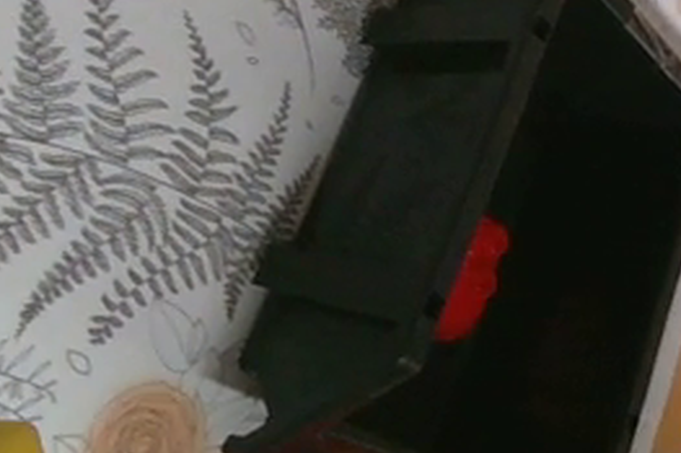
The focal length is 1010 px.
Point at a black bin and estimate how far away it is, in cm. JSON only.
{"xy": [516, 102], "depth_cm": 29.6}
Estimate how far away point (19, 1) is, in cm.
27.0
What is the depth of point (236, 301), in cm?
32.0
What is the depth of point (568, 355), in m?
0.37
